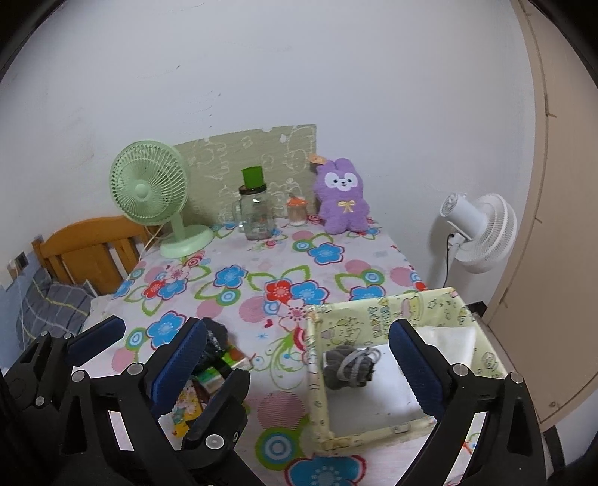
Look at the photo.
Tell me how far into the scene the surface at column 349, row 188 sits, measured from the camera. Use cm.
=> Somewhere near 57.8 centimetres.
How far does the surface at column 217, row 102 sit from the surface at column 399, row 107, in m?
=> Looks like 0.542 metres.
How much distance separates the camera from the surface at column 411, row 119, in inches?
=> Looks like 22.3 inches.
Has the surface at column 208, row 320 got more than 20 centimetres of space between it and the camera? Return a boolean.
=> true
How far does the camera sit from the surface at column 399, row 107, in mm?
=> Maybe 547 millimetres.
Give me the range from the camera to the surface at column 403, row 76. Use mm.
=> 488 millimetres from the camera.
